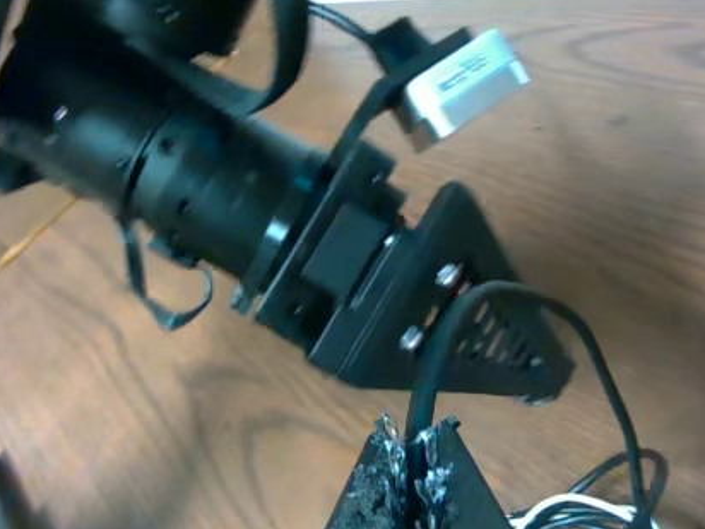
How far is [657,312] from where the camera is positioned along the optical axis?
1.062 ft

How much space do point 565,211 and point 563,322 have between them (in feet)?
0.33

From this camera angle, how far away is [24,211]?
0.85 meters

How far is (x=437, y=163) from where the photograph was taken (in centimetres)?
51.7

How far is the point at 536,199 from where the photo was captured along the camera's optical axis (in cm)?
43.0

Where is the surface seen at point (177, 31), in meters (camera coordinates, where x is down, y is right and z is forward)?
(-0.069, -0.051, 0.170)

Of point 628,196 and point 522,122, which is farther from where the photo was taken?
point 522,122

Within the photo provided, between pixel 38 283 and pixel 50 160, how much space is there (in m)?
0.65

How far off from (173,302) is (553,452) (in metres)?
0.41

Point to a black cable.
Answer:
(445, 339)

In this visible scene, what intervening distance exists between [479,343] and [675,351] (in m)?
0.20

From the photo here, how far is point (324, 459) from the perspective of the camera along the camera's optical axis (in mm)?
374

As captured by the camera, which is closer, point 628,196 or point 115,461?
point 628,196

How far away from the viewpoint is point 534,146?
1.541ft

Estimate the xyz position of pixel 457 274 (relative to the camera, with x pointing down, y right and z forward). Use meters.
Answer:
(0.003, 0.031, 0.160)

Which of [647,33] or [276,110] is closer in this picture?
[647,33]

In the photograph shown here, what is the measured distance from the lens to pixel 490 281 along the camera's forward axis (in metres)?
0.16

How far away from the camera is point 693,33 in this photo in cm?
46.6
